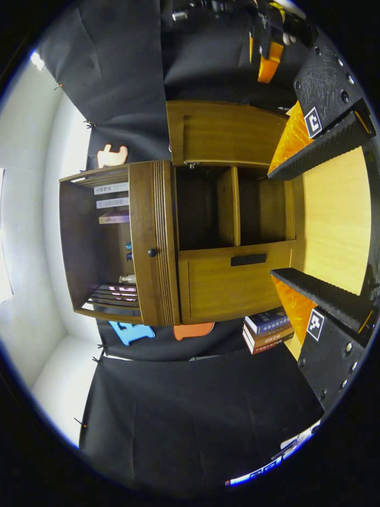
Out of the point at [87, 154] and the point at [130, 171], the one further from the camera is the point at [87, 154].
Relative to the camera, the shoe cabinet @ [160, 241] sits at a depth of 50.7cm.
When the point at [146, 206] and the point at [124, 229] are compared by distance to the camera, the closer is the point at [146, 206].
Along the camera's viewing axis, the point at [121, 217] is 68.3cm out.
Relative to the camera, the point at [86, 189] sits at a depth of 65.3cm.
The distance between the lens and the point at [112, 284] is 88.4cm.
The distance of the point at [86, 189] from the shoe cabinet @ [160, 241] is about 54.1cm.
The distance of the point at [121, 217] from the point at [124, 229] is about 19.0cm.
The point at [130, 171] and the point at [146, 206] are 12.1cm apart.
